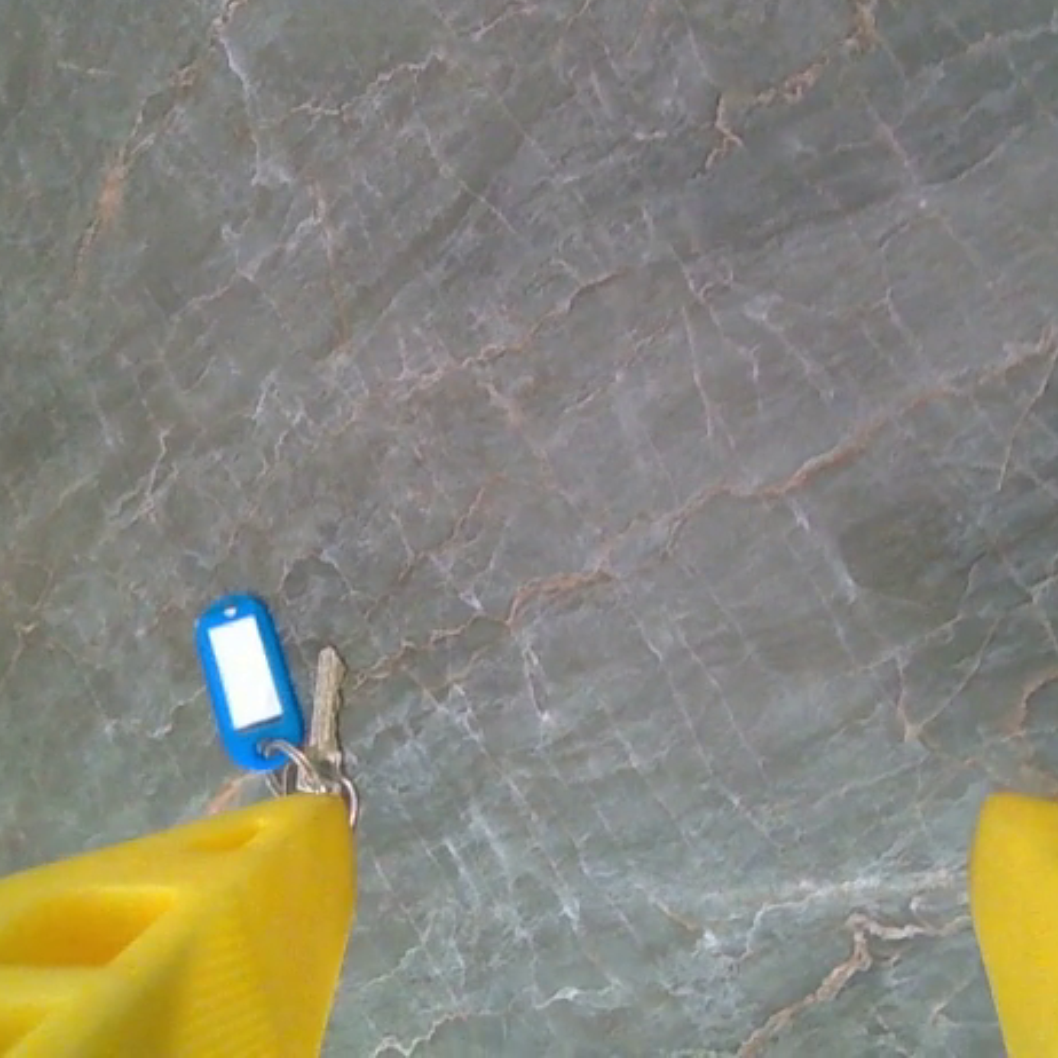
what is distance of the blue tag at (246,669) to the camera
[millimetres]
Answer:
242 millimetres
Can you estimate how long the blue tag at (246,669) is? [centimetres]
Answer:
4.9 centimetres
